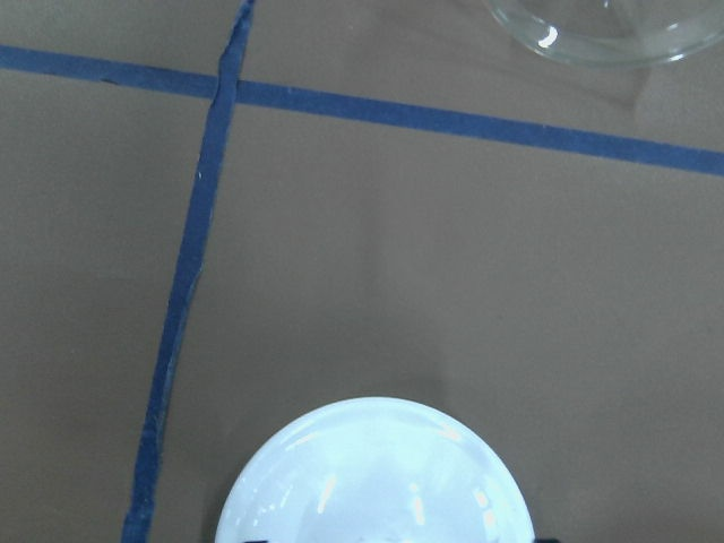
**How far apart, point to point, are the spot at pixel (261, 52) and the spot at pixel (353, 162), in centimetres?**
5.9

**What's the camera depth reading for the spot at pixel (89, 527), in centimetres?**
18.6

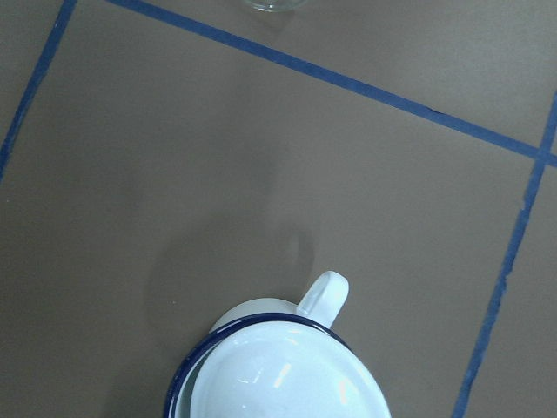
**How far apart, point to point, are the spot at pixel (376, 146) and the spot at pixel (164, 95), in centimetres?**
17.1

**What's the camera depth reading for the spot at pixel (380, 287), in centimetres?**
31.6

